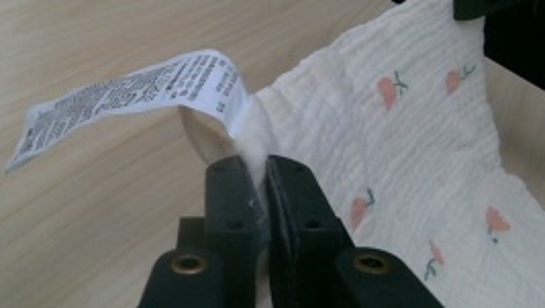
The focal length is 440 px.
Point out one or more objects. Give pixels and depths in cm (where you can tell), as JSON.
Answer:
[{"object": "cloth", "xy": [411, 144], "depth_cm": 26.7}, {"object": "label", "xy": [127, 98]}]

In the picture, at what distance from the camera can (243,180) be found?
0.093 meters

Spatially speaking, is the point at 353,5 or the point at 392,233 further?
the point at 353,5

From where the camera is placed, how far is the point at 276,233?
0.089 metres

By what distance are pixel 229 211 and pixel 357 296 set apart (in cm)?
2.8

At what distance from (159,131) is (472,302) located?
0.651 feet

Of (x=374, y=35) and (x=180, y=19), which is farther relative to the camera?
(x=180, y=19)

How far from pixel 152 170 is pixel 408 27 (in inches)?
6.36

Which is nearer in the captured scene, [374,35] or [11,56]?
[374,35]

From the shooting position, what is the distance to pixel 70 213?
0.201 m

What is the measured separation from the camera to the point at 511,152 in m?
0.395

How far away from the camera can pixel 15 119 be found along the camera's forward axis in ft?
0.742

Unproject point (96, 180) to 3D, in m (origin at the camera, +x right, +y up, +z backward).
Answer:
(-0.091, -0.014, -0.220)

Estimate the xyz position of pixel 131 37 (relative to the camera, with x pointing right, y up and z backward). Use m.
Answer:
(-0.103, 0.085, -0.316)

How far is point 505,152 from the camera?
1.283 feet

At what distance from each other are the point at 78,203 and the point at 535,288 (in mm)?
261

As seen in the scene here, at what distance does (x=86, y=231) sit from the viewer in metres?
0.198

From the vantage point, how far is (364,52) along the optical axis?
0.227m
